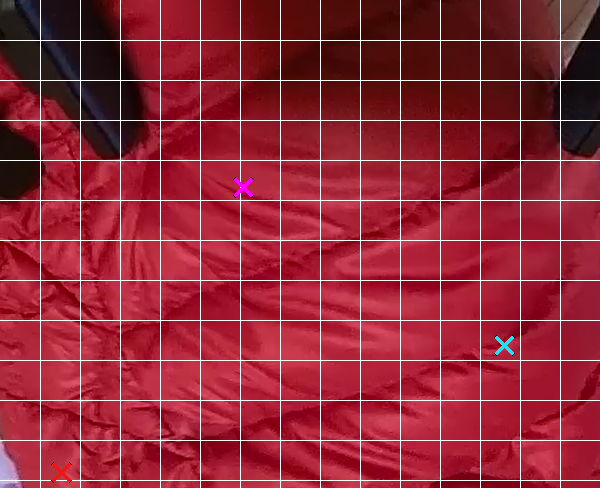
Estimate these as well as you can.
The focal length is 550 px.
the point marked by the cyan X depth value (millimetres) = 105
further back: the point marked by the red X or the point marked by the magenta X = point marked by the red X
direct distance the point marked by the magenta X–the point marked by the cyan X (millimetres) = 60
